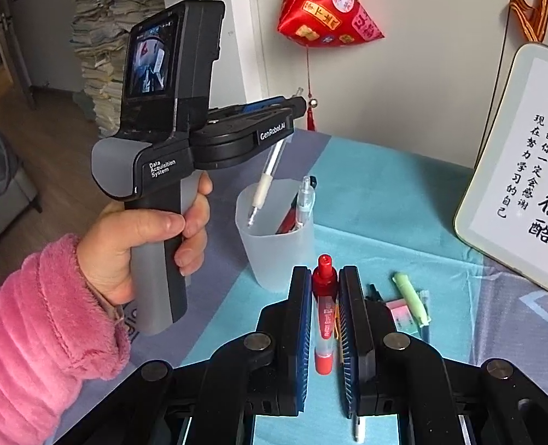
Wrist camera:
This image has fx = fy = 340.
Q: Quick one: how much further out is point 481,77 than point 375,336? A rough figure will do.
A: Roughly 41 cm
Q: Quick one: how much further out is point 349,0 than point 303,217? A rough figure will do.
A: Roughly 19 cm
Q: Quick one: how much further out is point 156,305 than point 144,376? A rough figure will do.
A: Roughly 15 cm
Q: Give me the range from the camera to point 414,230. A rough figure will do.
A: Roughly 38 cm
